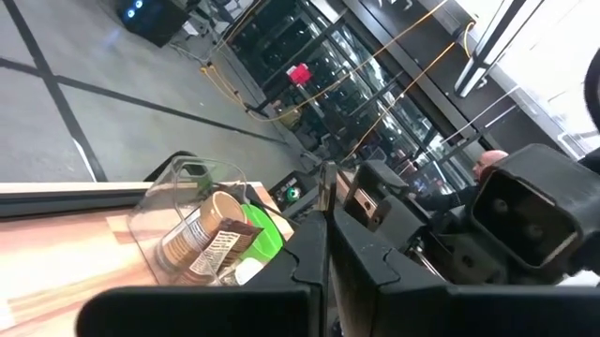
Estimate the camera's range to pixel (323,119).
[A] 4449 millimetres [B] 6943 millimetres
[A] 4449 millimetres
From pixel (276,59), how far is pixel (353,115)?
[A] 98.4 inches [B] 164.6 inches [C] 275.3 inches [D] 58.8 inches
[D] 58.8 inches
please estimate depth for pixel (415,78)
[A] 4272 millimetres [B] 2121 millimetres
[A] 4272 millimetres
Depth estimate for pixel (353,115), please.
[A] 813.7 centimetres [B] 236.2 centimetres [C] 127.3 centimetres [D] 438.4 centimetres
[D] 438.4 centimetres
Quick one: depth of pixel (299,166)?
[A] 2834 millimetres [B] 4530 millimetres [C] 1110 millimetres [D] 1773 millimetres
[B] 4530 millimetres
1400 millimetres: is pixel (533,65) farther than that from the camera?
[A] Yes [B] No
[A] Yes
